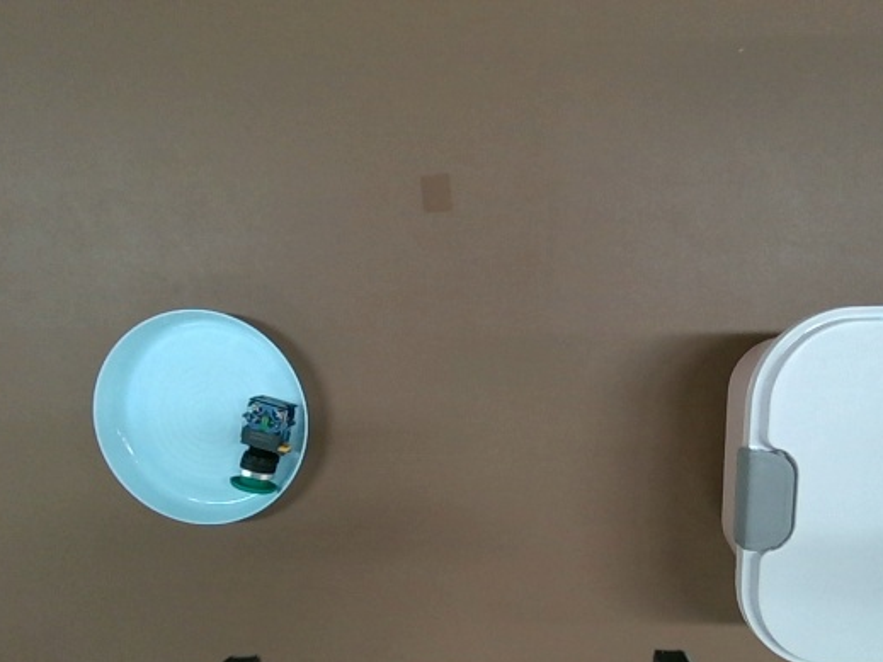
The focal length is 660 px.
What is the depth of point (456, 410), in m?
0.566
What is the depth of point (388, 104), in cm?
52.9
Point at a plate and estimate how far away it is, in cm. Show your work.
Pixel: (179, 382)
Opposite edges: (94, 416), (307, 416)
Size in pixels = 307 - 94 = 213 px
Physical size ~ 18.6 cm
Depth = focal length * physical size / size in pixels = 660 * 18.6 / 213 = 57.6 cm
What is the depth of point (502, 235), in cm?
54.2
